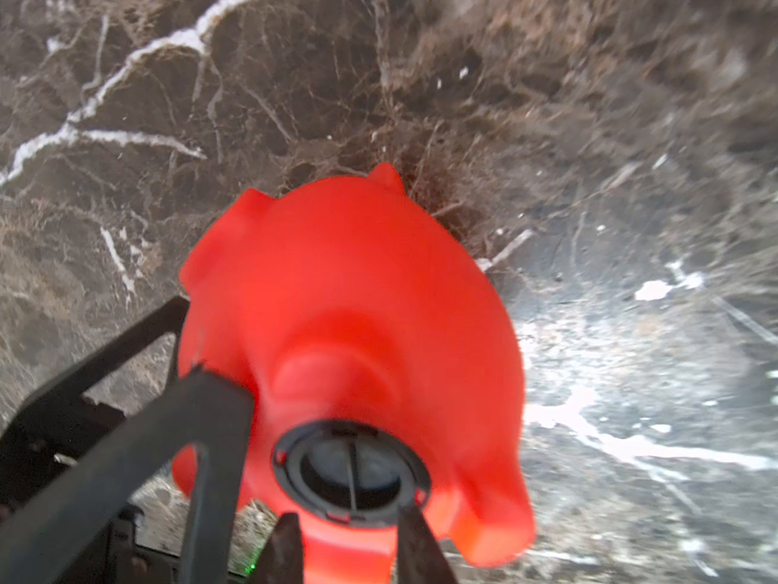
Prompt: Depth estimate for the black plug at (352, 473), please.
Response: Approx. 10.2 cm

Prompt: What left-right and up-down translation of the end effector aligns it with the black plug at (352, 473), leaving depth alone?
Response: Right by 0.0 cm, then up by 0.6 cm

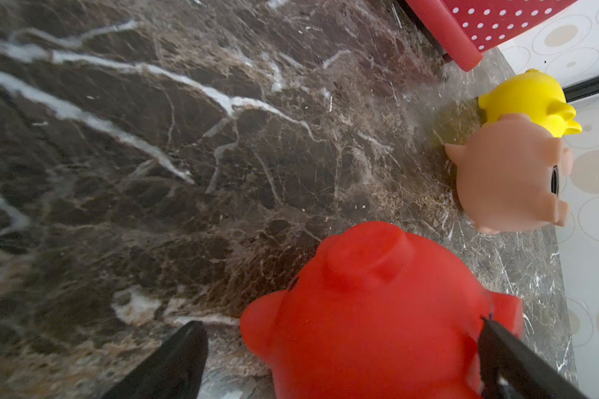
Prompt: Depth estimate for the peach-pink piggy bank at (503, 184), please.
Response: Approx. 27.0 cm

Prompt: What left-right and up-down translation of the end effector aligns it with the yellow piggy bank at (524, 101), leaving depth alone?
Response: Right by 25.9 cm, then up by 0.9 cm

